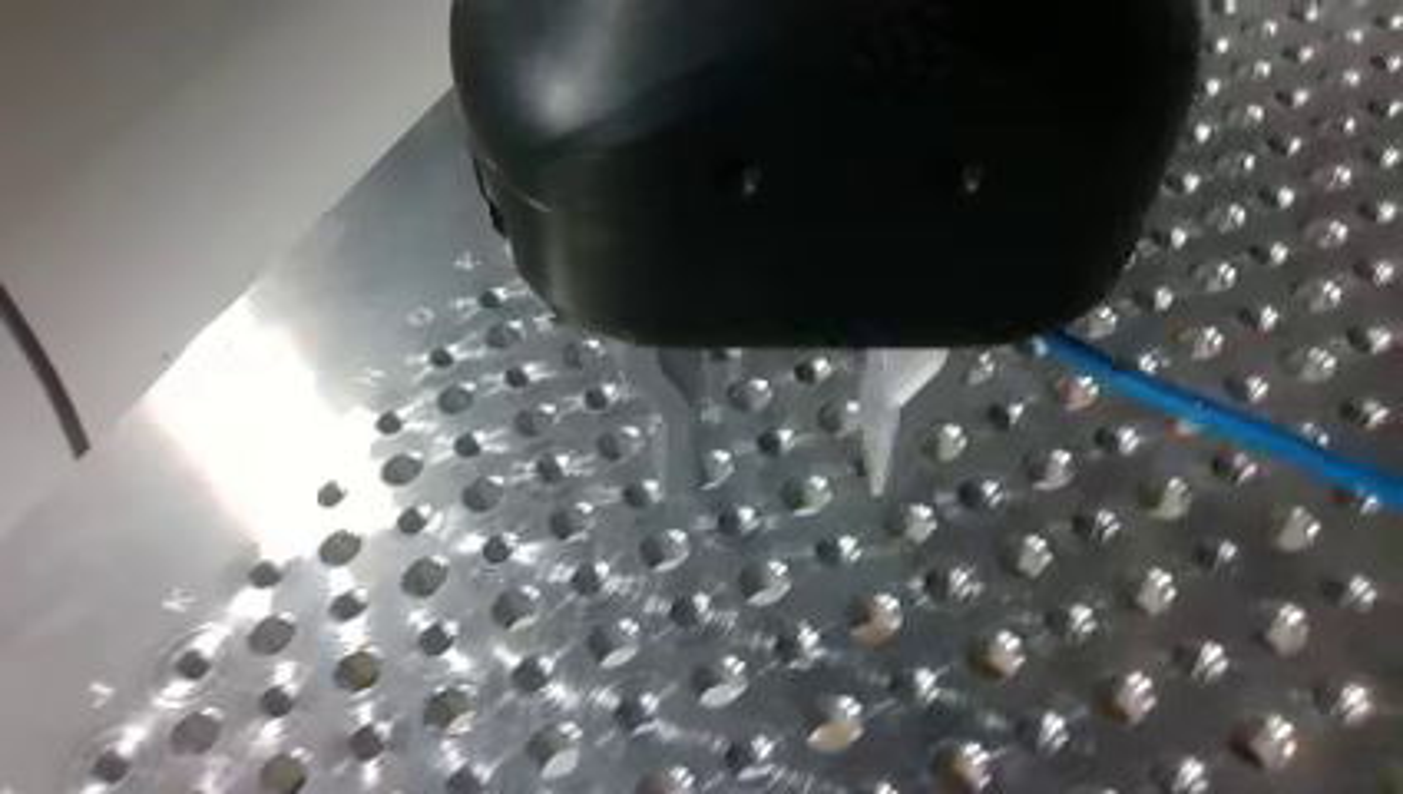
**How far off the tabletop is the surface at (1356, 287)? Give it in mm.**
0mm

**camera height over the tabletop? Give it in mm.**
154mm

